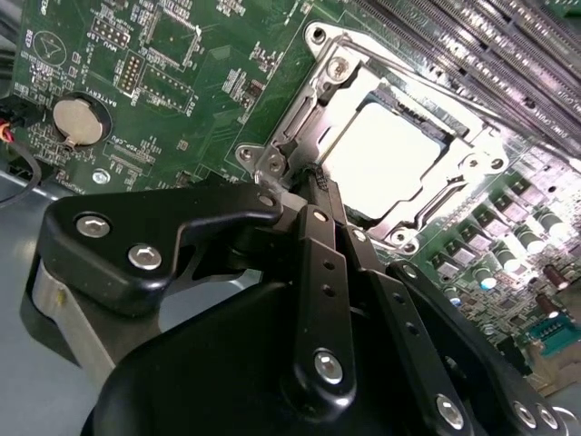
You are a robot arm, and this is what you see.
Point [301, 143] lies at roughly 14.9 centimetres from the camera.
Comparing point [527, 154] and point [300, 312], the smaller distance from the camera belongs to point [300, 312].
Of point [347, 113] and point [233, 173], the one in front from the camera's view is point [347, 113].
Looking through the camera, point [280, 54] is about 13.7 centimetres away.
The direct distance between point [274, 51] and point [300, 312] works out to 10.3 centimetres.
As far as I can tell, point [274, 51] is 13.6 centimetres from the camera.
Point [527, 154] and point [233, 173] are 13.0 centimetres apart.
